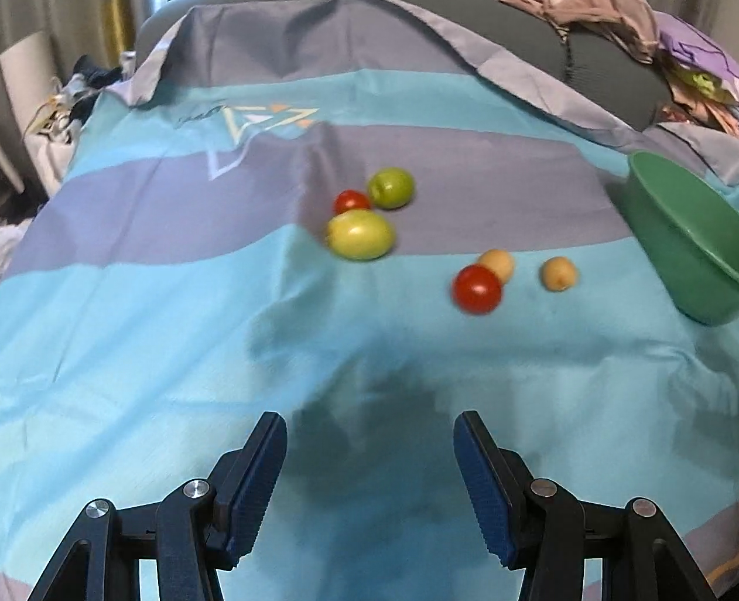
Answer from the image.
Comparing the spot at (403, 92) with the spot at (327, 228), the object at greater depth is the spot at (403, 92).
The z-distance from the camera to the spot at (595, 407) is 16.3 centimetres.
Measured point to point, the spot at (207, 311) and the spot at (595, 407) are 23.4 centimetres apart.
The depth of the spot at (677, 235) is 20.2 centimetres.
